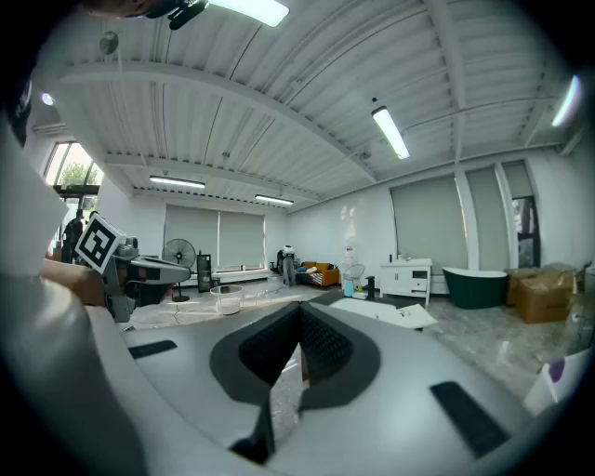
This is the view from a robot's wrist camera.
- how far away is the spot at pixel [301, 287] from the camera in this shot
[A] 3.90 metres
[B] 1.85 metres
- [A]
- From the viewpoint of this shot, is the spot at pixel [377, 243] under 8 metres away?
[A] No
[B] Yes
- [B]
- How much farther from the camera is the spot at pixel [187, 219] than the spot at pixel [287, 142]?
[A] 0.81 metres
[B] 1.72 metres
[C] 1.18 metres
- [B]
